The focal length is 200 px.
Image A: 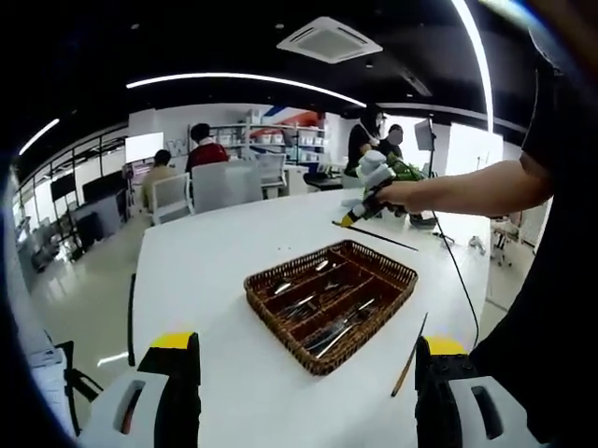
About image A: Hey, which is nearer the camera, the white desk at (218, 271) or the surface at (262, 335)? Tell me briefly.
The surface at (262, 335), it seems.
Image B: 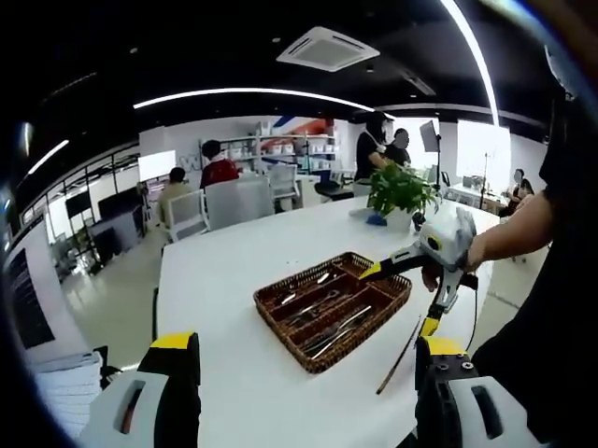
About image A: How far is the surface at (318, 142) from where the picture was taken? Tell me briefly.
Roughly 5.132 meters.
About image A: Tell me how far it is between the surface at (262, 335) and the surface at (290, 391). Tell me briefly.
roughly 0.125 meters
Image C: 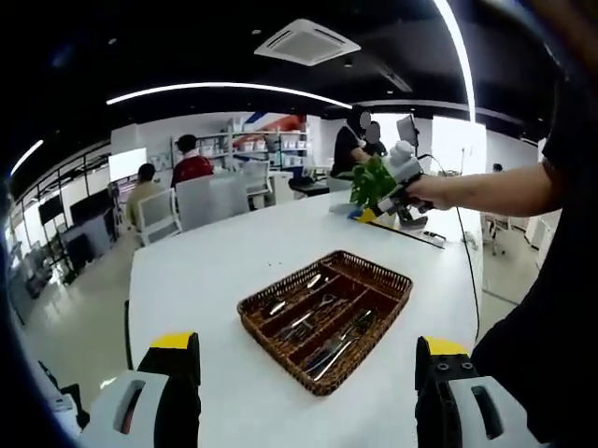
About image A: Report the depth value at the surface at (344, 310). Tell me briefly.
0.387 meters or so.
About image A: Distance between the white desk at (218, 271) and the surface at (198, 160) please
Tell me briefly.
roughly 1.752 meters
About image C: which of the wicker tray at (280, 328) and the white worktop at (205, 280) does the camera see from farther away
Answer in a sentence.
I think the white worktop.
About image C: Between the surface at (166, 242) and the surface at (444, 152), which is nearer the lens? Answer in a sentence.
The surface at (166, 242) is closer to the camera.
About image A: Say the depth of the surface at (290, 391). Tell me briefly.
Roughly 0.232 meters.
